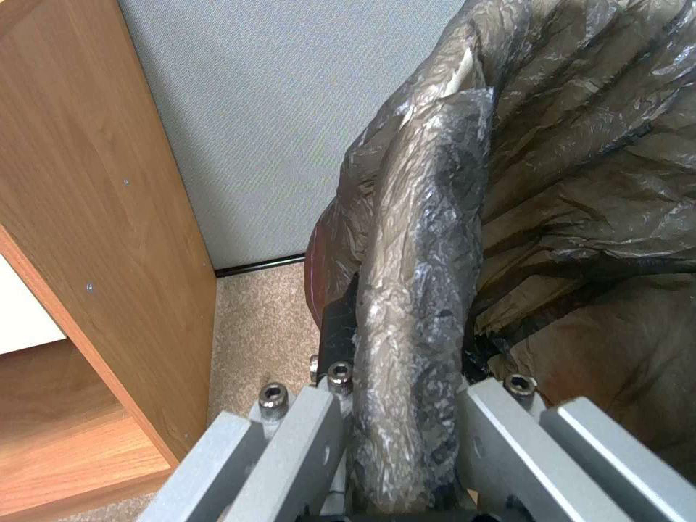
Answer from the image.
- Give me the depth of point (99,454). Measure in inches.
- 15.9 in
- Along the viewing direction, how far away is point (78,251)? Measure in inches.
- 10.5 in
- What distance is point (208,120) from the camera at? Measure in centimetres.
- 47.3 cm
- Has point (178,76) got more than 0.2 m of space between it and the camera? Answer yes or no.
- Yes
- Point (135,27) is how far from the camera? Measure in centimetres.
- 40.8 cm
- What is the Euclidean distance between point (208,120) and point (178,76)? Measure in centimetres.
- 5.2 cm
